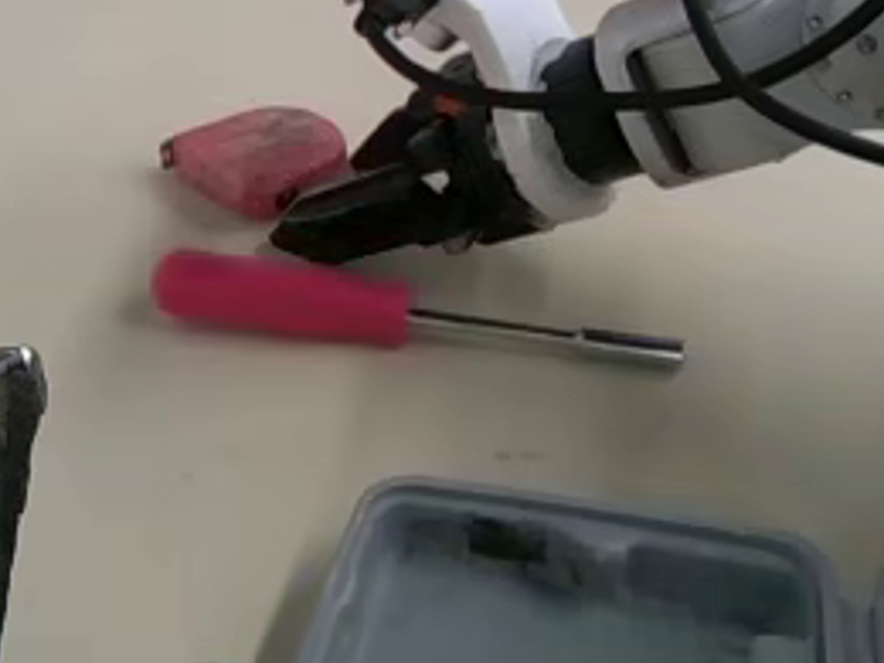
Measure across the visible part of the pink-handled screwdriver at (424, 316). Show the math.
Actual size ≈ 17.1 cm
Edge pixels: (153, 281), (686, 351)
Size in pixels = sqrt((686 - 153)^2 + (351 - 281)^2) = 538 px
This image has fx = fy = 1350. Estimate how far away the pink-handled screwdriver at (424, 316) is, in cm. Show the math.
Distance = focal length * actual size / size in pixels = 1350 * 17.1 / 538 = 42.9 cm
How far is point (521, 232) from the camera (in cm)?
43.3
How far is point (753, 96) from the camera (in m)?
0.36
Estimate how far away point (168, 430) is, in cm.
39.4
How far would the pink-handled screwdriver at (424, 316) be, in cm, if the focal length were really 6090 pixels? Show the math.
Distance = focal length * actual size / size in pixels = 6090 * 17.1 / 538 = 193.6 cm
